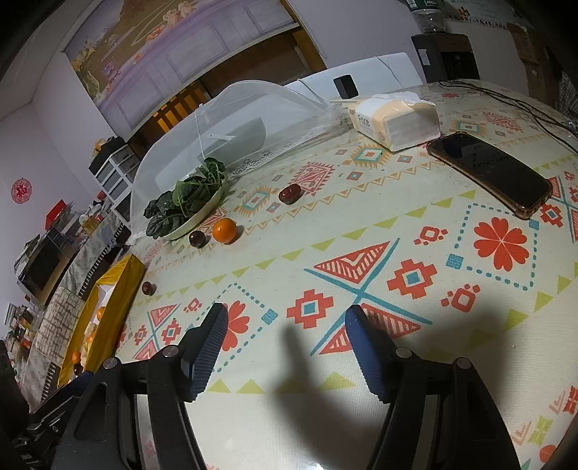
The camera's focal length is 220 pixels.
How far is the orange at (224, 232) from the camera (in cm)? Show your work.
Actual size ≈ 3.2 cm
Edges: (224, 217), (224, 243)
Size in pixels = 243 − 217 = 26 px
Distance = focal length × actual size ÷ size in pixels = 220 × 3.2 ÷ 26 = 27.1 cm
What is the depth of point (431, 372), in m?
0.060
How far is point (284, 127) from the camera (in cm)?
39.3
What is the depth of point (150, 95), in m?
1.031
